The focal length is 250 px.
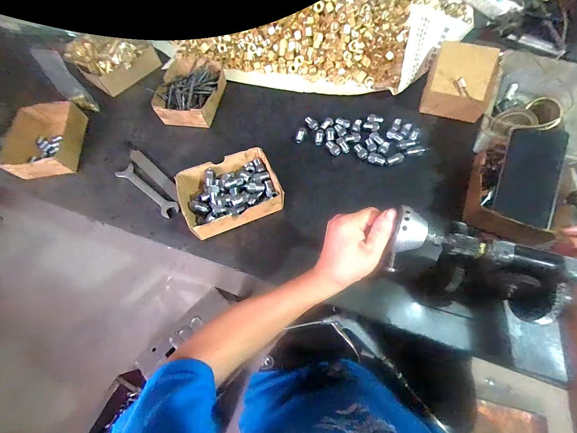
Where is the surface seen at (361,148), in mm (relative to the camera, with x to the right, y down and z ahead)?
(153, -142, 519)

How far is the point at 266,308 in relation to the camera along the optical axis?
0.972ft

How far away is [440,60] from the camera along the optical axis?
541 mm

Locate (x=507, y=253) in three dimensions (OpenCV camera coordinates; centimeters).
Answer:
(22.5, 3.8, 25.6)

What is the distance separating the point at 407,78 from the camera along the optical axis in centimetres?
56.6

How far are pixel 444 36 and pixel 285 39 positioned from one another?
374mm

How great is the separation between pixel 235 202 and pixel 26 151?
50.9 centimetres

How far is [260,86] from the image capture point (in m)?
0.63

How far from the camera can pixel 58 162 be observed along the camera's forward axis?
1.667 ft

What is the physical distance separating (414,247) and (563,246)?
0.25 meters

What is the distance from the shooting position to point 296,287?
0.976 ft

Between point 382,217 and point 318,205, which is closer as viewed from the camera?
point 382,217

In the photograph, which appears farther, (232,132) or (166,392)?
(232,132)

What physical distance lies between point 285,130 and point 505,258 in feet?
1.50

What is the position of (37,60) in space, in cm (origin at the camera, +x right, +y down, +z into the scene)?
(-54.6, -34.1, 54.1)

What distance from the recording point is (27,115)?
560mm

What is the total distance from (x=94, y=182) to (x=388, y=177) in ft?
2.06

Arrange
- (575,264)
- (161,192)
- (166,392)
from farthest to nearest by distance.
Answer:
1. (161,192)
2. (575,264)
3. (166,392)

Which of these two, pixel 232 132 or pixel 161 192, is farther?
pixel 232 132

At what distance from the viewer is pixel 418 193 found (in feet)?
1.57

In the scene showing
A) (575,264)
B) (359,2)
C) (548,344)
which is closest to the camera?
(575,264)

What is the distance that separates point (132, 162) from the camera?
54.2cm

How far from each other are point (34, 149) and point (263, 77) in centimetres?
54.9
